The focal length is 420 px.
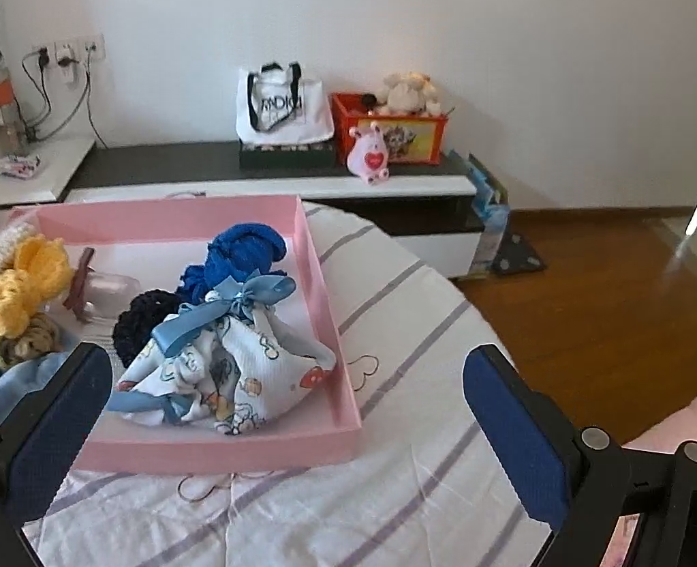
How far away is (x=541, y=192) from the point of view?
1.82 meters

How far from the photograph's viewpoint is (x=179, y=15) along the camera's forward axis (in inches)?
39.52

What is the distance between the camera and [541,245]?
1814 millimetres

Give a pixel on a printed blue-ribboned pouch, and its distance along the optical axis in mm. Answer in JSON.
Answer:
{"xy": [236, 369], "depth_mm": 240}

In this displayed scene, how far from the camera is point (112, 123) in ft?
3.85

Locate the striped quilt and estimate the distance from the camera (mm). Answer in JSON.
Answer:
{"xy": [290, 560], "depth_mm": 193}

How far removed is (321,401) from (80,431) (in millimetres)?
197

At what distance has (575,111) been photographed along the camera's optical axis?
5.123 ft

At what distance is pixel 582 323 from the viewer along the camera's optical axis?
1.47m

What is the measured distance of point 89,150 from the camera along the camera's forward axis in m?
1.13

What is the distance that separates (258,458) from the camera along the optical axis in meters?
0.22

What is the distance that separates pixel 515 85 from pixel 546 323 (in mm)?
901

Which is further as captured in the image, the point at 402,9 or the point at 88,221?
the point at 402,9

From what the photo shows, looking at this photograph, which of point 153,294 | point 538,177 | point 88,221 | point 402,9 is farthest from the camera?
point 538,177

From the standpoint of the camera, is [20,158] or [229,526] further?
[20,158]

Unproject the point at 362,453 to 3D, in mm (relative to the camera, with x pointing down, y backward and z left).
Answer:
(107, -252, -12)

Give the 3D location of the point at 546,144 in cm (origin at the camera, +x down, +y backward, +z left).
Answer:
(-57.2, -164.7, -89.4)

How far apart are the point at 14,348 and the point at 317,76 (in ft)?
4.17

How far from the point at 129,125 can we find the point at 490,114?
134.0 cm
